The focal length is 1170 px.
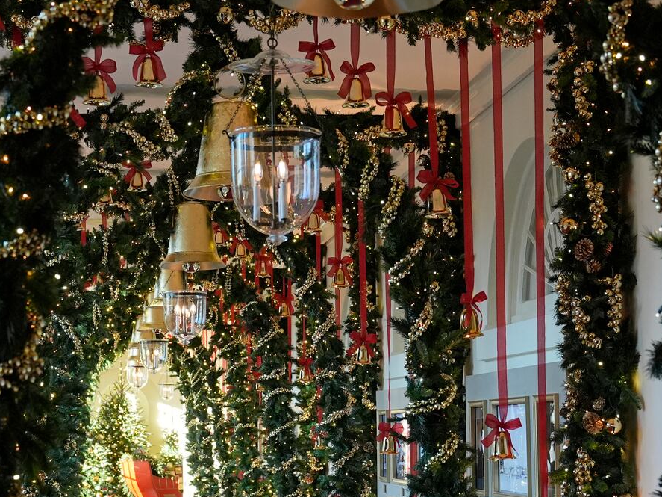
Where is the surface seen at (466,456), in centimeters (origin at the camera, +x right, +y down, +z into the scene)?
(81, 123, 693)

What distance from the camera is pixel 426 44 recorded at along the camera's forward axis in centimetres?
544

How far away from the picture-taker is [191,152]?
763cm

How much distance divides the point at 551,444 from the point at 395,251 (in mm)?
1464

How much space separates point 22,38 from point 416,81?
13.6ft

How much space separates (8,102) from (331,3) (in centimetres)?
89

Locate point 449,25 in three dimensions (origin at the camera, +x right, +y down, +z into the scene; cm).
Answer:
(54, -101, 536)

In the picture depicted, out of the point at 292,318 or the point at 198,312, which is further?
the point at 292,318

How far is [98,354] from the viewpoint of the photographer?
12.0 metres

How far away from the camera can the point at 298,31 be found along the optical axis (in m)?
7.53

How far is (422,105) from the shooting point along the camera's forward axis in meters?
8.26

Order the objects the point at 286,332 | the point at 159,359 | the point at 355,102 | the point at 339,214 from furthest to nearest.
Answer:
the point at 159,359 > the point at 286,332 > the point at 339,214 > the point at 355,102

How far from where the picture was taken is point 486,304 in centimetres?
888

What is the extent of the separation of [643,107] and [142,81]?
9.41ft

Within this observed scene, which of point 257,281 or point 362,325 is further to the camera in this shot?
point 257,281

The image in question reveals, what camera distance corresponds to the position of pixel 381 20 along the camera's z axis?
17.0 ft

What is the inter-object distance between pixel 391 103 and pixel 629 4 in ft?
10.5

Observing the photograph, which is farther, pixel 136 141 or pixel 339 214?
pixel 339 214

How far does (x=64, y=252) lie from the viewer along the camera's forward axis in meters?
7.33

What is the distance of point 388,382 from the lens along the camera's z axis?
10.5m

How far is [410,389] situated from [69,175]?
13.2 feet

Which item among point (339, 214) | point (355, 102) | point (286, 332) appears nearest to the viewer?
point (355, 102)

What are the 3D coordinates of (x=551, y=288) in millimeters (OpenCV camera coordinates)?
(1436, 259, 7682)
